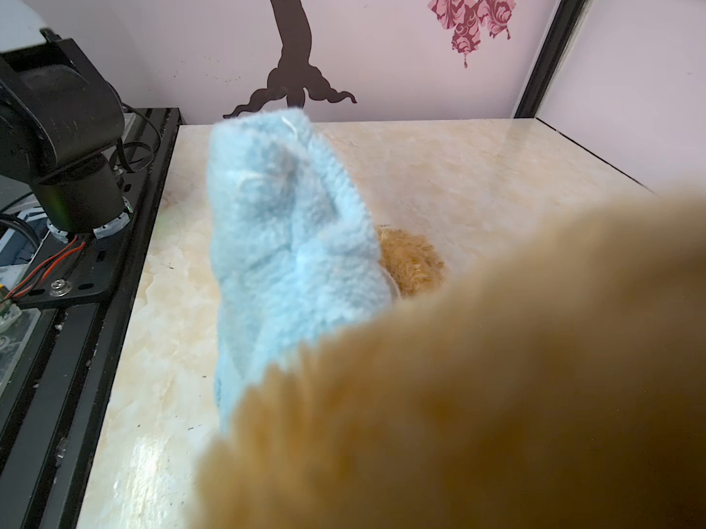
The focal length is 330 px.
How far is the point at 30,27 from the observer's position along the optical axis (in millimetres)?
224

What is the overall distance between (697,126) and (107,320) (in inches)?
30.61

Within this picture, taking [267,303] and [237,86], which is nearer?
[267,303]

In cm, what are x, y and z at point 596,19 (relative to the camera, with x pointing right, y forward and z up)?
(44.8, 59.5, 42.2)

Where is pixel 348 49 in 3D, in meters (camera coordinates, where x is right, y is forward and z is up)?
(-0.009, 0.574, 0.365)

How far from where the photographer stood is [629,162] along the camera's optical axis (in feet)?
1.877

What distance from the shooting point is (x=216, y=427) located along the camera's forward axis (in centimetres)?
21.6

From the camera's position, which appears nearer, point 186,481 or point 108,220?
point 186,481

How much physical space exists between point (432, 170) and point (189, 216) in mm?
339

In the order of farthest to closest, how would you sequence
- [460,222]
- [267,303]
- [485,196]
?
[485,196] → [460,222] → [267,303]

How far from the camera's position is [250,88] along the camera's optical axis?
57.1 cm

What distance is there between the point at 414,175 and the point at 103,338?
15.86 inches

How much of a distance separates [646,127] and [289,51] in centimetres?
61.2

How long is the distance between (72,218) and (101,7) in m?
0.377

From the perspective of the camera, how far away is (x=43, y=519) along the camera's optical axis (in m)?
0.180

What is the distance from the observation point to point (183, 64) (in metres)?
0.522

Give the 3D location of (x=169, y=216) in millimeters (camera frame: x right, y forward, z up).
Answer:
(-206, 357, 51)

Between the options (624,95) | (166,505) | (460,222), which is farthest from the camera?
(624,95)

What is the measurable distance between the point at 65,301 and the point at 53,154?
10.9cm

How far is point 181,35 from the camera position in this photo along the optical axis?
0.498 metres

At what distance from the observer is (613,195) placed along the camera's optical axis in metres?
0.487

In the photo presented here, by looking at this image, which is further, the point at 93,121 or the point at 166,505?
the point at 93,121

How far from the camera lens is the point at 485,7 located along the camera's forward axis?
1.944 feet
